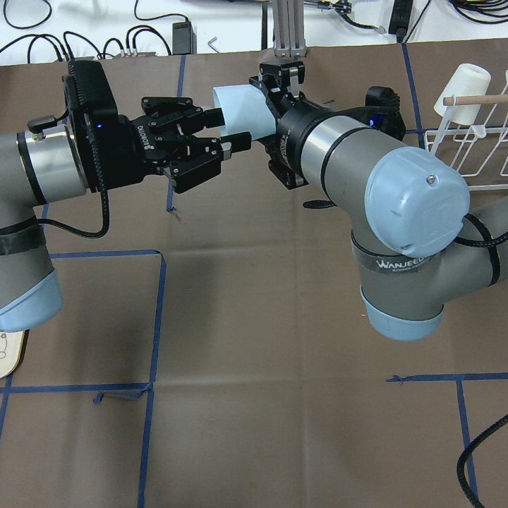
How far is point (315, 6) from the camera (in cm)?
122.4
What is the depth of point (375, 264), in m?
0.425
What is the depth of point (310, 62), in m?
1.053
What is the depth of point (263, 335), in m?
0.822
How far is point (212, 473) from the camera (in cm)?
74.1
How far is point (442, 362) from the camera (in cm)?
78.8
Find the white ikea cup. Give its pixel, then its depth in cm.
(468, 80), 81.9 cm
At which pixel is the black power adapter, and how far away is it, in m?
(183, 37), 1.209 m
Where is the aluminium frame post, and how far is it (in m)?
(289, 41), 1.034 m
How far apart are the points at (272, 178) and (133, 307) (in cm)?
34.9
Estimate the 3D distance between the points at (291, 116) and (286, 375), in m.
0.449
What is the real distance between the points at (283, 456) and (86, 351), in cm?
37.1
